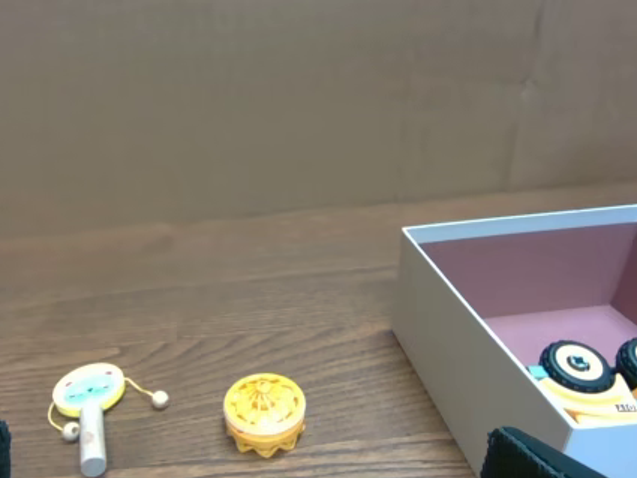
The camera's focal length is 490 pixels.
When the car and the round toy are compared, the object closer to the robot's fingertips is the round toy.
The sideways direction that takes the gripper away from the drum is right.
